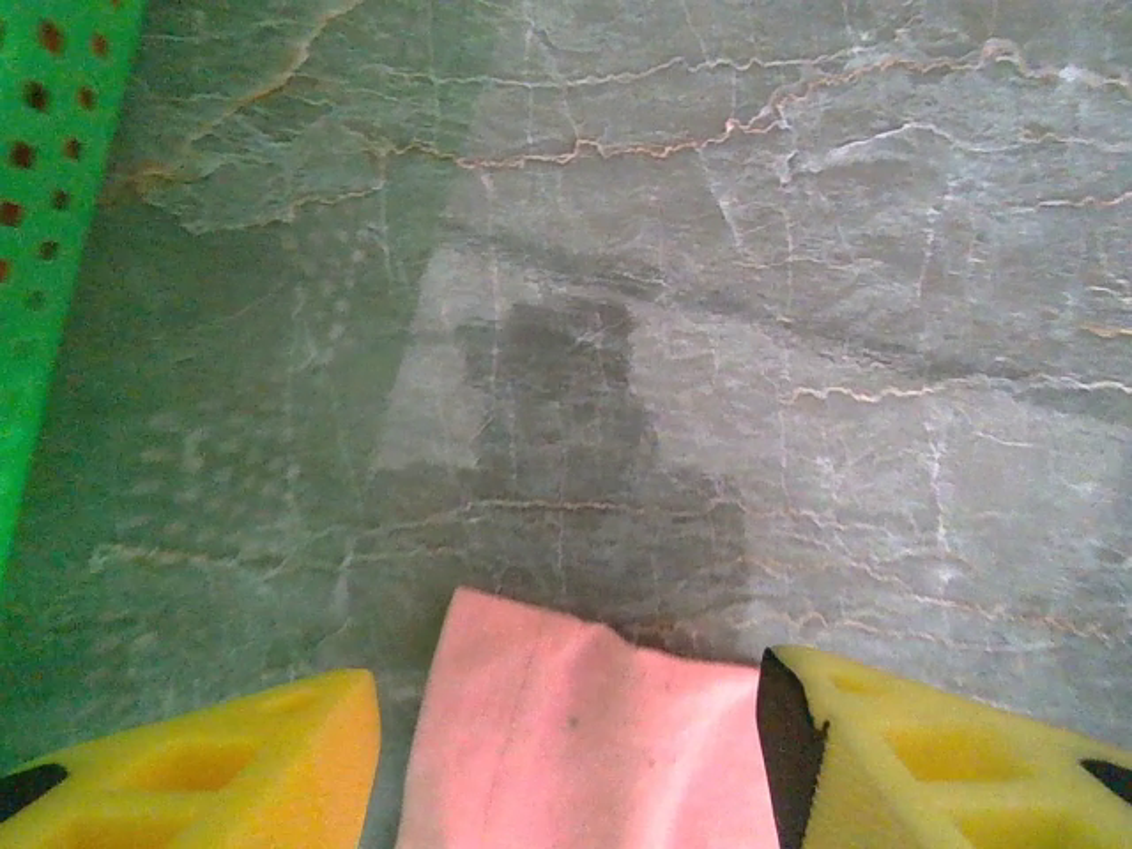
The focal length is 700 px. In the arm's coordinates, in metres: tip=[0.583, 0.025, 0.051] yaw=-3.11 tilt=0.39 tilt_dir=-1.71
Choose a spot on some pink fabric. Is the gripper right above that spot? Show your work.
Pink fabric: pixel (572, 738)
Going straight down, the gripper lands at: (556, 608)
Error right in the picture ≈ 0.002 m
Error up in the picture ≈ -0.024 m
Picture right, in the arm's axes = (cos(yaw), sin(yaw)) = (cos(-3.11), sin(-3.11)) = (-1.000, -0.032)
Picture up, in the arm's axes = (-sin(yaw), cos(yaw)) = (0.032, -1.000)
Move = error right × picture right + error up × picture up = 0.002 × (-1.000, -0.032) + (-0.024) × (0.032, -1.000) = (-0.003, 0.024) m
New position = tip + move = (0.583, 0.025) + (-0.003, 0.024) = (0.580, 0.049) m
Distance to move = √((-0.003)² + 0.024²) = 0.024 m
Lined up (within 0.02 m)? 0.024 ≥ 0.02, so no
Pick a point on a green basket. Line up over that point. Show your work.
Green basket: pixel (92, 30)
Going straight down, the gripper lands at: (556, 608)
Error right in the picture ≈ -0.064 m
Error up in the picture ≈ 0.092 m
Picture right, in the arm's axes = (cos(yaw), sin(yaw)) = (cos(-3.11), sin(-3.11)) = (-1.000, -0.032)
Picture up, in the arm's axes = (-sin(yaw), cos(yaw)) = (0.032, -1.000)
Move = error right × picture right + error up × picture up = -0.064 × (-1.000, -0.032) + 0.092 × (0.032, -1.000) = (0.067, -0.090) m
New position = tip + move = (0.583, 0.025) + (0.067, -0.090) = (0.650, -0.065) m
Distance to move = √(0.067² + (-0.090)²) = 0.112 m
Already lined up (within 0.02 m)? 0.112 ≥ 0.02, so no
